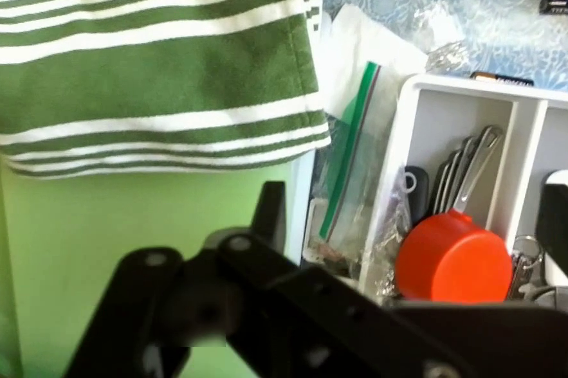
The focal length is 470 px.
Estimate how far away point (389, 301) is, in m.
0.423
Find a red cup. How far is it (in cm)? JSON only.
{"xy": [453, 263], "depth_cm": 37.0}
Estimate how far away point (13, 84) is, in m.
0.361
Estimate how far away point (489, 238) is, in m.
0.382
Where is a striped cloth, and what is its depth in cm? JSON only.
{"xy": [121, 54], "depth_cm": 35.0}
